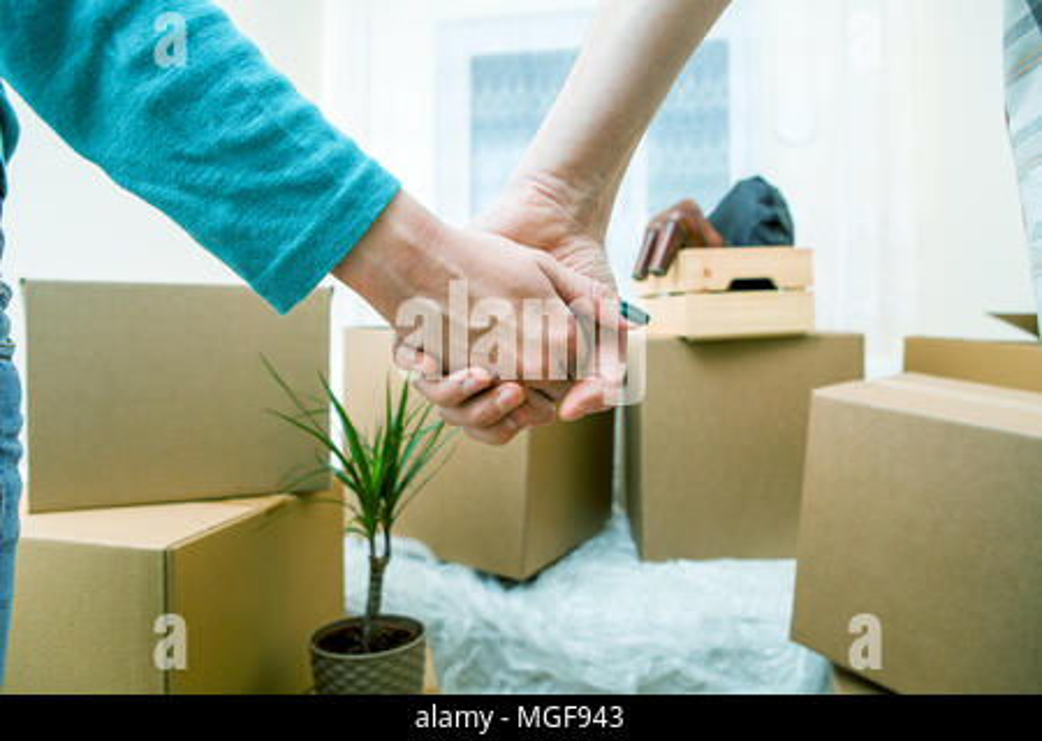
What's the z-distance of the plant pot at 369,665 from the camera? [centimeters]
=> around 112.5 cm
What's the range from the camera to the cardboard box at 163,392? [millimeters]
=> around 1187 mm
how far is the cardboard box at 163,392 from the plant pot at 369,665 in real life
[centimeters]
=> around 45.6 cm
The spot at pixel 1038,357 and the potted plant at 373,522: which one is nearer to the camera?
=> the potted plant at 373,522
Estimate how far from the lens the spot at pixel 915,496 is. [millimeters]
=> around 1093 mm
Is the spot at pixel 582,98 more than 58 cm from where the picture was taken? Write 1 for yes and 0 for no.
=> 1
